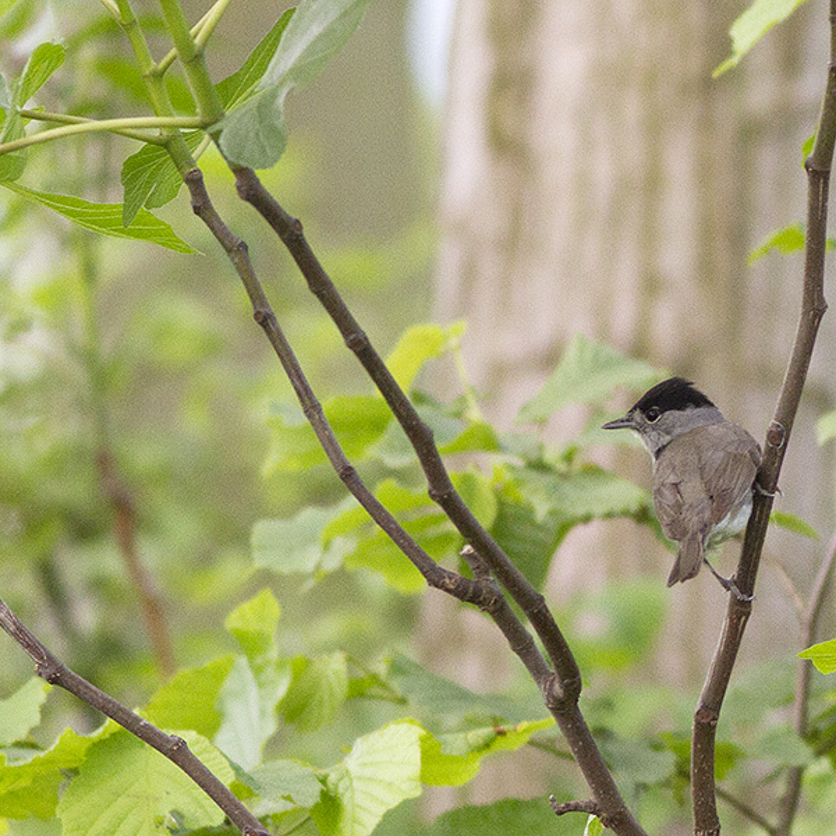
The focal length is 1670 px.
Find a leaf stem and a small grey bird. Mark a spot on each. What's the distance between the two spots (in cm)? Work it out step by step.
Leaf stem: pixel (101, 127), depth ≈ 53.8 cm
Small grey bird: pixel (695, 470), depth ≈ 76.4 cm
Gap in the image plane ≈ 23.9 cm
Depth gap = 76.4 - 53.8 = 22.6 cm
Distance = √(gap in the image plane² + depth gap²) = √(23.9² + 22.6²) = 32.9 cm
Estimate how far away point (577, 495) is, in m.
0.79
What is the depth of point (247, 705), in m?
0.73
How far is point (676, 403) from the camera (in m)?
0.89
